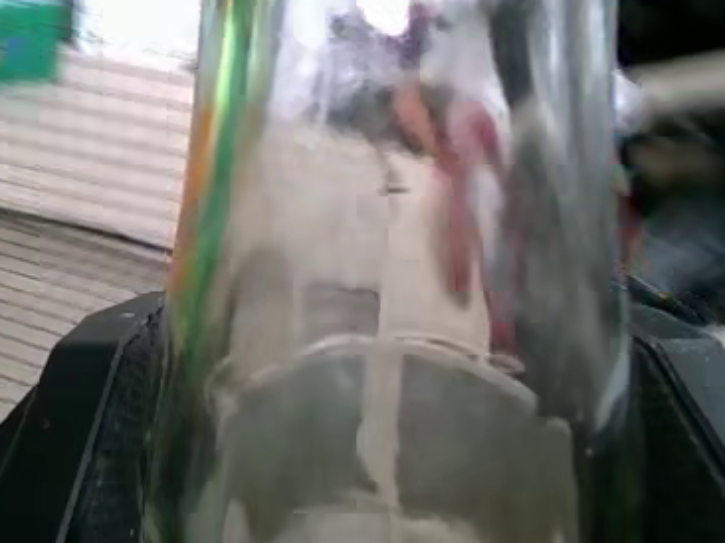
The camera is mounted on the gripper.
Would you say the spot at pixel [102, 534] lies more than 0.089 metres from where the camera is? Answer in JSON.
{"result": false}
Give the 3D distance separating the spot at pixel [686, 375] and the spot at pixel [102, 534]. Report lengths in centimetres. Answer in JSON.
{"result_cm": 5.2}
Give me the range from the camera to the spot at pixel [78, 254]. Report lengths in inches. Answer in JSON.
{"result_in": 15.7}
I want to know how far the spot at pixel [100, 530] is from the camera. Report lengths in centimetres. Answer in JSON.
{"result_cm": 6.1}
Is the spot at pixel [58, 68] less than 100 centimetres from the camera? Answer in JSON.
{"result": true}
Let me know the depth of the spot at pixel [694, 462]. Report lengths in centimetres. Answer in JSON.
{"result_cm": 6.6}
